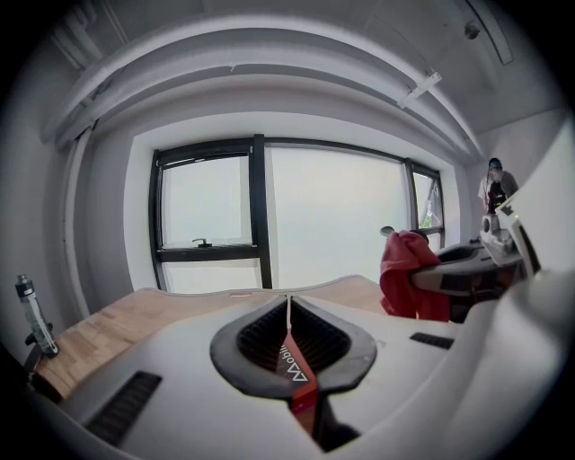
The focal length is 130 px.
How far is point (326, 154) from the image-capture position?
43.99 inches

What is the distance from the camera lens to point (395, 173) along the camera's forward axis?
1.246 meters

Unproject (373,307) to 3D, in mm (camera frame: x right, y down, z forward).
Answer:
(330, 302, 426)

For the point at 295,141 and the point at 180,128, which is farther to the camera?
the point at 295,141

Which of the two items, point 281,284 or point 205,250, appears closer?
point 205,250

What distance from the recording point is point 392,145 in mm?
988

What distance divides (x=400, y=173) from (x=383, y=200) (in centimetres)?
49.7

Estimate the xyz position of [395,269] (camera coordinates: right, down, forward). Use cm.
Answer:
(12.8, 4.7, 13.2)

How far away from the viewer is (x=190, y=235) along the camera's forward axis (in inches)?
37.97

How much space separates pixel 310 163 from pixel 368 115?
64.9 cm

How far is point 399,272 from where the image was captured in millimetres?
131

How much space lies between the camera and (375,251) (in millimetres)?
1199

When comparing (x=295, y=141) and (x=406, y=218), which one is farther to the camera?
(x=406, y=218)

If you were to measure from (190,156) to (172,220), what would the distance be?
1.801 ft

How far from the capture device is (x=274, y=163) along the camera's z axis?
1.052 metres

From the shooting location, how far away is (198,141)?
875mm

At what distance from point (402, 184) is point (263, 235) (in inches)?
64.54

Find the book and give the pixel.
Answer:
(296,383)
